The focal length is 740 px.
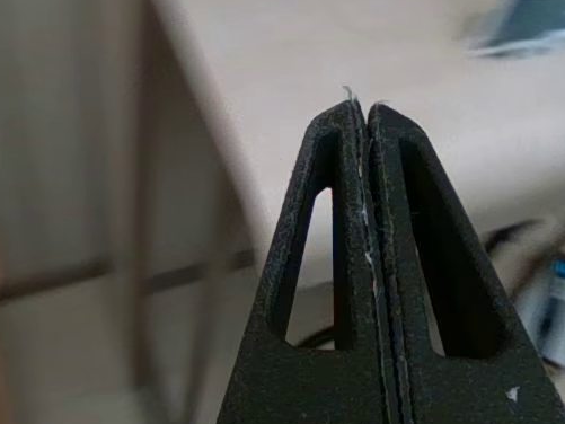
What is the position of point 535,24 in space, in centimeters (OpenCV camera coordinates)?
(16.8, -12.4, 47.2)

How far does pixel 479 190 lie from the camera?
1.423 feet

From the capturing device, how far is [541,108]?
1.503 ft

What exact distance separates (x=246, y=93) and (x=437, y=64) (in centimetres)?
13.0

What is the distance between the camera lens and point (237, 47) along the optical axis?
1.443 ft

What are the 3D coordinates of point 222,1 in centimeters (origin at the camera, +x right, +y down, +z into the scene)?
(-3.7, -13.4, 45.8)

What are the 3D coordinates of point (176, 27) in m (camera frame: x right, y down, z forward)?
(-0.065, -0.114, 0.447)

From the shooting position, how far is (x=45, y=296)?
3.489 ft

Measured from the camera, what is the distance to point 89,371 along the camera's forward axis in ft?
3.441

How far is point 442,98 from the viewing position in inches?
17.65

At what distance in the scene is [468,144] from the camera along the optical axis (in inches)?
17.15

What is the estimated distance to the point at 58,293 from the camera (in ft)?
3.503

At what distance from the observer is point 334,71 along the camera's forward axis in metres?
0.445
